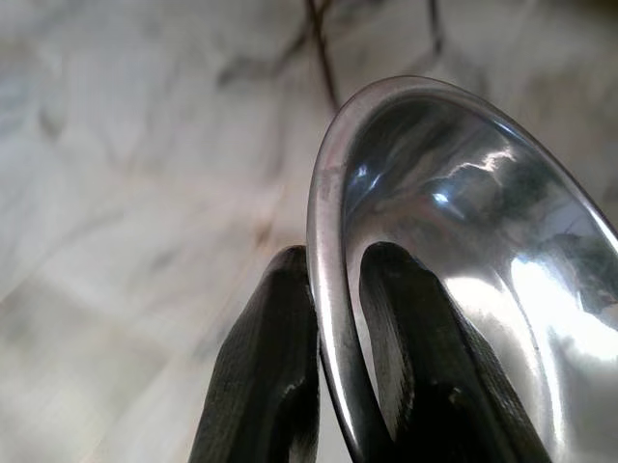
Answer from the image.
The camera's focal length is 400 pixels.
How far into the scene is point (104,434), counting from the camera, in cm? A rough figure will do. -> 71 cm
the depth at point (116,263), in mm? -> 832 mm
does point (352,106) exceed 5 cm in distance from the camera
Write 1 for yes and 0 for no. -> 1
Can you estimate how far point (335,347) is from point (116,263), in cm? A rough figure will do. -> 87 cm
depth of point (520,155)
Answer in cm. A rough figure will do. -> 17 cm
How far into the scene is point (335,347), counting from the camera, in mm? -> 68 mm
